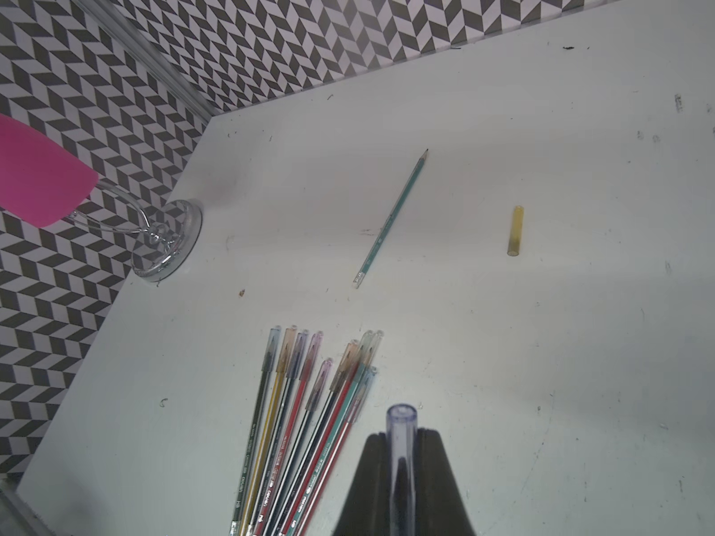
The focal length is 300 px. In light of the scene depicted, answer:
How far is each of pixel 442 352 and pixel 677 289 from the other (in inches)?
7.08

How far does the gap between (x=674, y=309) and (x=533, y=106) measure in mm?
246

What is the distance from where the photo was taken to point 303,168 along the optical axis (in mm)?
482

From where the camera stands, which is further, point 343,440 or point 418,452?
point 343,440

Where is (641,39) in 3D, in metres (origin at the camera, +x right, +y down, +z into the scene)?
(0.309, -0.233, 0.306)

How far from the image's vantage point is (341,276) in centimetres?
35.2

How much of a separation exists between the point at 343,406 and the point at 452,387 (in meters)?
0.10

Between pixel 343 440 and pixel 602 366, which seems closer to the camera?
pixel 602 366

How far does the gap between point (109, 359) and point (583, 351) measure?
0.63m

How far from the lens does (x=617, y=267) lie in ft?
0.73

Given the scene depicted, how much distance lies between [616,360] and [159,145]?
0.80 m

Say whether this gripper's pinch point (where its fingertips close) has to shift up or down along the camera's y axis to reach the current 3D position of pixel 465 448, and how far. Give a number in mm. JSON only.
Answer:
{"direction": "down", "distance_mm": 76}

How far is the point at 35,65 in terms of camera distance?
0.52 meters

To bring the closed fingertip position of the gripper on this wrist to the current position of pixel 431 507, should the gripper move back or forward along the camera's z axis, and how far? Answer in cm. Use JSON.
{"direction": "back", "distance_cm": 3.1}

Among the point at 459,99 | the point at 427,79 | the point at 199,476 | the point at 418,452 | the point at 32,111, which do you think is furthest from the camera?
the point at 32,111

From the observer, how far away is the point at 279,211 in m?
0.46

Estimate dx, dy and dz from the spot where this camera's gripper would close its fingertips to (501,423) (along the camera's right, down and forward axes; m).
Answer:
(0.101, 0.057, 0.123)

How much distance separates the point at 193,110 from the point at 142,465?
0.63 metres

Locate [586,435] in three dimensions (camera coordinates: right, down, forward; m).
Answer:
(0.159, 0.108, 0.188)

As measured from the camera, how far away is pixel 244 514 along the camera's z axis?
28.2 centimetres

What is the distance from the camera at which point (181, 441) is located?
358 mm

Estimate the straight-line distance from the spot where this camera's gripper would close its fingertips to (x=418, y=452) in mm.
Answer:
15

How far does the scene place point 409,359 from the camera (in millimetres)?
271

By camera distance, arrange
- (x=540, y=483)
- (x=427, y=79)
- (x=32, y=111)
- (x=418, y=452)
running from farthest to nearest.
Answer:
(x=32, y=111) → (x=427, y=79) → (x=540, y=483) → (x=418, y=452)

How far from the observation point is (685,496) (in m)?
0.15

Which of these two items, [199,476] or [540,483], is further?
[199,476]

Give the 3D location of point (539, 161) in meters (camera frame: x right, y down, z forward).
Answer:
(0.189, -0.102, 0.298)
